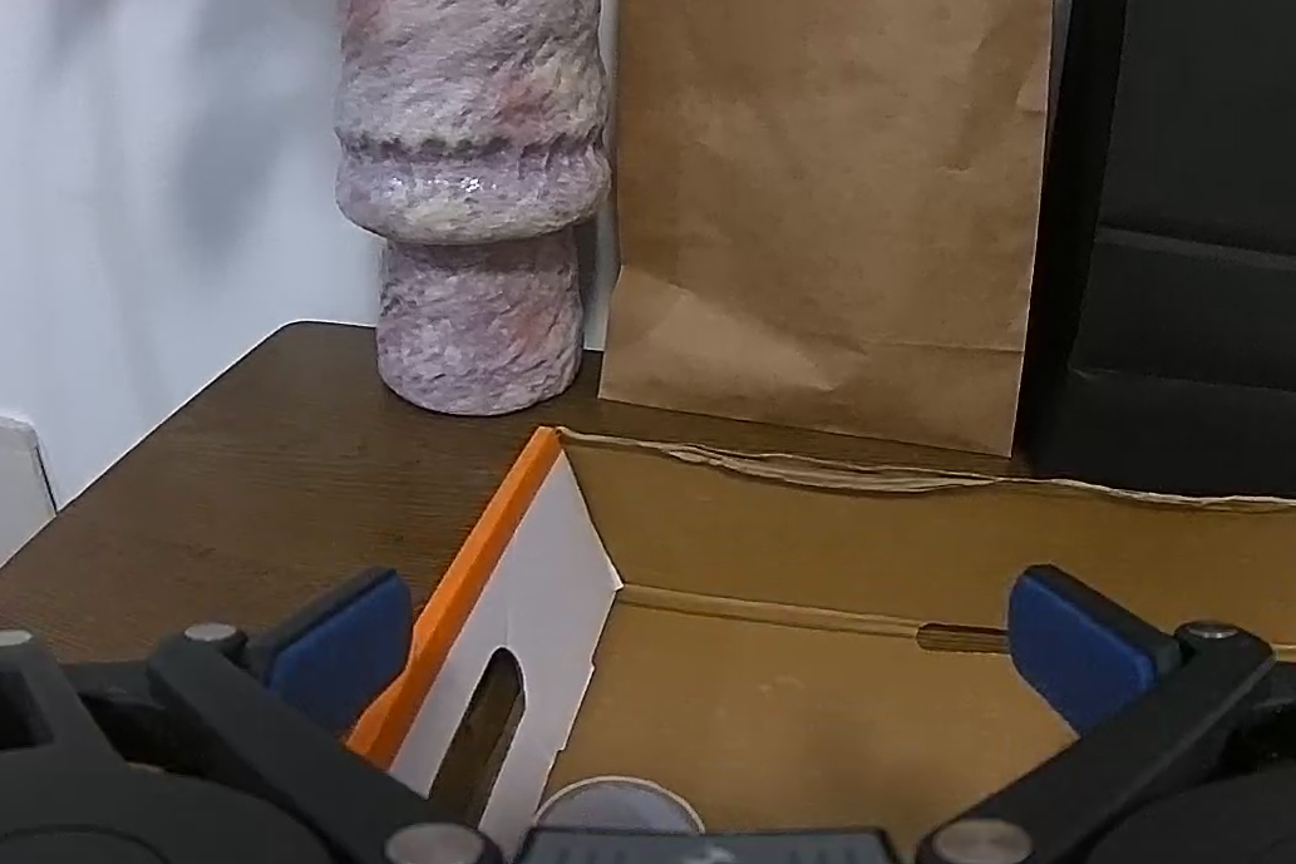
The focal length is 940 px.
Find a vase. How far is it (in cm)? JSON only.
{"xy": [469, 109], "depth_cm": 37.1}
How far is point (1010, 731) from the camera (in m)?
0.274
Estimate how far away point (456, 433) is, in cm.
43.4
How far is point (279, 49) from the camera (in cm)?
50.3
